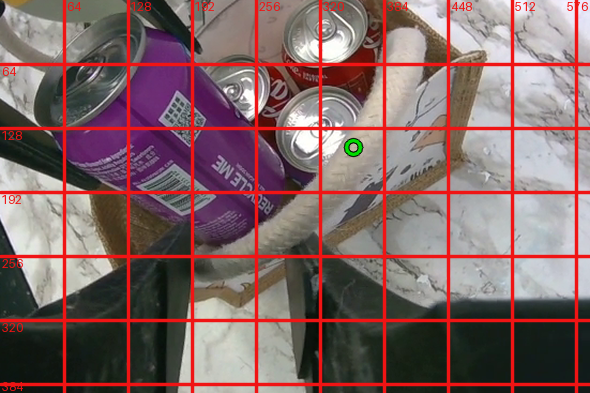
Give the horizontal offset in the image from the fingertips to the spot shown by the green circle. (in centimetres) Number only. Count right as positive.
3.0
